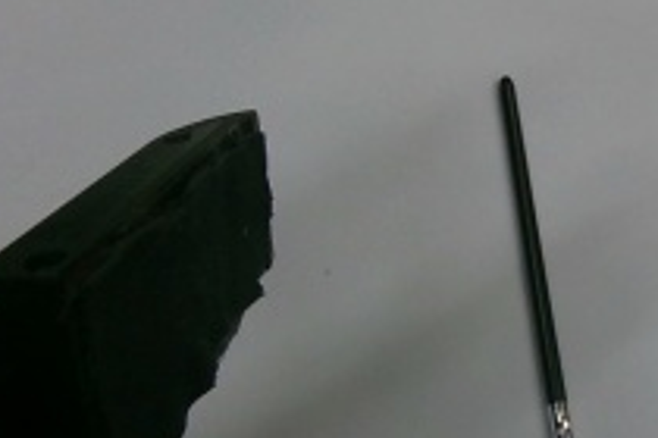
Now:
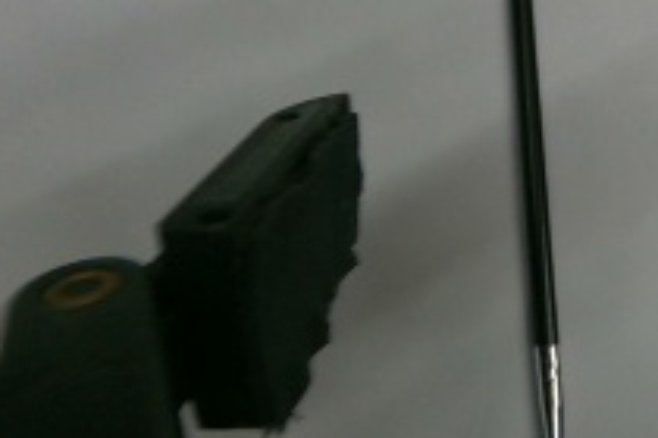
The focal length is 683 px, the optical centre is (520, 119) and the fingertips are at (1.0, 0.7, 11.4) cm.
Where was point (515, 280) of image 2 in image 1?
[526, 349]
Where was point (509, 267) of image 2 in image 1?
[520, 339]
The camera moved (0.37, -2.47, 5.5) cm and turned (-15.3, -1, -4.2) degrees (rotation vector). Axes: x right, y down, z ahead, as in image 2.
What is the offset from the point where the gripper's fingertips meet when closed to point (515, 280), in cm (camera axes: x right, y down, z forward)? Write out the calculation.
Match in image 1: (526, 349)
Lens distortion: small
Without the rotation = (526, 349) rotated by (15.3, 1, 4.2) degrees = (528, 159)
Parallax in y = 159 − 280 = -121 px
Pixels from centre = 159 − 119 = 40 px
Depth = (focal length × move down − pixels from centre × move ahead) ÷ parallax = (683 × (-2.47) − 40 × 5.5) ÷ (-121) = (-1687.01 − 220) ÷ (-121) = -1907.01 ÷ (-121) = 15.8 cm
Right of the camera = (x − centre x) × depth ÷ focal length = (515 − 520) × 15.8 ÷ 683 = -0.1 cm
Down from the camera = (y − centre y) × depth ÷ focal length = (280 − 119) × 15.8 ÷ 683 = 3.7 cm
Offset = (right, down, depth) − fingertips = (-0.1, 3.7, 15.8) − (1.0, 0.7, 11.4) = (-1.1, 3.0, 4.4) cm
Is that point where the fingertips would close? no
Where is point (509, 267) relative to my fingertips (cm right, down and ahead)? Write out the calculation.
Match in image 1: (520, 339)
Lens distortion: small
Without the rotation = (520, 339) rotated by (15.3, 1, 4.2) degrees = (523, 149)
Parallax in y = 149 − 267 = -118 px
Pixels from centre = 149 − 119 = 30 px
Depth = (focal length × move down − pixels from centre × move ahead) ÷ parallax = (683 × (-2.47) − 30 × 5.5) ÷ (-118) = (-1687.01 − 165) ÷ (-118) = -1852.01 ÷ (-118) = 15.7 cm
Right of the camera = (x − centre x) × depth ÷ focal length = (509 − 520) × 15.7 ÷ 683 = -0.3 cm
Down from the camera = (y − centre y) × depth ÷ focal length = (267 − 119) × 15.7 ÷ 683 = 3.4 cm
Offset = (right, down, depth) − fingertips = (-0.3, 3.4, 15.7) − (1.0, 0.7, 11.4) = (-1.3, 2.7, 4.3) cm
Is that point where the fingertips would close? no
